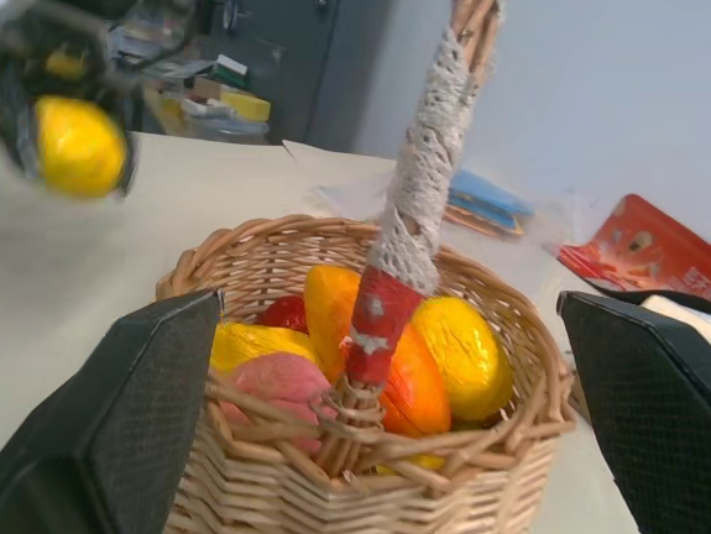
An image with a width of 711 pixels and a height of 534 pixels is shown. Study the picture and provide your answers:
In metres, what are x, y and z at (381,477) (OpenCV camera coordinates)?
(0.008, 0.065, 0.149)

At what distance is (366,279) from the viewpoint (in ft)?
0.41

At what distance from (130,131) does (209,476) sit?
201mm

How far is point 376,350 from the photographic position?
0.13 metres

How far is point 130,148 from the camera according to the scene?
0.879 feet

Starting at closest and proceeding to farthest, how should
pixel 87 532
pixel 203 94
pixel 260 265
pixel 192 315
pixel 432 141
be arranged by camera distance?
1. pixel 87 532
2. pixel 192 315
3. pixel 432 141
4. pixel 260 265
5. pixel 203 94

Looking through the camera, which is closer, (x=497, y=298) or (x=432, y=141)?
(x=432, y=141)

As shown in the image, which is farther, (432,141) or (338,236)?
(338,236)

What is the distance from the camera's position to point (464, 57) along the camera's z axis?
120 millimetres

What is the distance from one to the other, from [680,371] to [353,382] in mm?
81

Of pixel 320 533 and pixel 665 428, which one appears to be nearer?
pixel 665 428

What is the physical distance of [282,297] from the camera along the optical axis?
0.31 metres

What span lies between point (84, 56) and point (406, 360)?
219mm

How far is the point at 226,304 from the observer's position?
278 millimetres

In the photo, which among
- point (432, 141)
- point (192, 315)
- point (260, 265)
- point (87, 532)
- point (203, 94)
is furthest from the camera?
point (203, 94)

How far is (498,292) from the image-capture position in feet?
0.95

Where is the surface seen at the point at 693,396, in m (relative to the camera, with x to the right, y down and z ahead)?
(0.044, 0.017, 0.062)

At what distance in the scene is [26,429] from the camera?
2.21 inches

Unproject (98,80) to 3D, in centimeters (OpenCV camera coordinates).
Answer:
(-13.2, -9.6, 24.9)

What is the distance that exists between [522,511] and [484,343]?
8.8 centimetres

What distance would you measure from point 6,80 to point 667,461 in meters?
0.28

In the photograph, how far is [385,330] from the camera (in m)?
0.12

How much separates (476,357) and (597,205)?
25.25 inches
